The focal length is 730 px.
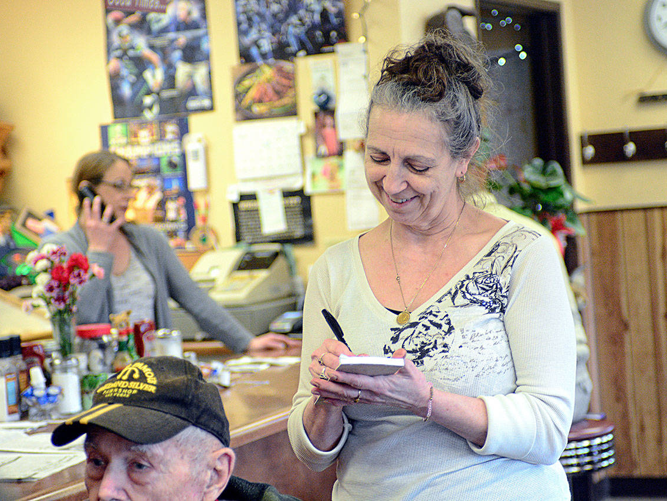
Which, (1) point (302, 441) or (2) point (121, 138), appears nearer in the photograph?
(1) point (302, 441)

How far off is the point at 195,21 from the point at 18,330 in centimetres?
200

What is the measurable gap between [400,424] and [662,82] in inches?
135

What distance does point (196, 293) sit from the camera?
3.12 metres

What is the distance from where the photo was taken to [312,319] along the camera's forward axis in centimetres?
152

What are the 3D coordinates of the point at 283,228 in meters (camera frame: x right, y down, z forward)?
(-0.28, -0.12, 4.06)

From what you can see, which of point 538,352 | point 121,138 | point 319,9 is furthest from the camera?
point 121,138

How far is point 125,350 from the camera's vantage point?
7.47 ft

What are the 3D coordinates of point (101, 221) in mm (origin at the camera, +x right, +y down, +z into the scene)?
(-865, -107, 2733)

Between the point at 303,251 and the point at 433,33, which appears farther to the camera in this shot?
the point at 303,251

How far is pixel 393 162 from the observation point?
140 cm

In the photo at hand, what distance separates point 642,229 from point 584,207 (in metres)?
0.39

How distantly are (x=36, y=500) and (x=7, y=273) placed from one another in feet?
11.2

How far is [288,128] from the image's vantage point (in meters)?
3.99

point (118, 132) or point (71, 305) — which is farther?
point (118, 132)

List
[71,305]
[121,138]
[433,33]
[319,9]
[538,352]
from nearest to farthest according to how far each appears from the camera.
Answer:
[538,352]
[433,33]
[71,305]
[319,9]
[121,138]

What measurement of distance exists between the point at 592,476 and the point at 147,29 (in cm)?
339

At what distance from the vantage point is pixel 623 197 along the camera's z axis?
13.8 ft

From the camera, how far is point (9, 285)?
4.00m

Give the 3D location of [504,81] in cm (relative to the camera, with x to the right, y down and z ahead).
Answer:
(94, -93, 404)

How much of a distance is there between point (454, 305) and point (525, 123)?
122 inches

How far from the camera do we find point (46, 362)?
2.14m

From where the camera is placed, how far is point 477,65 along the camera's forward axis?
1490 millimetres
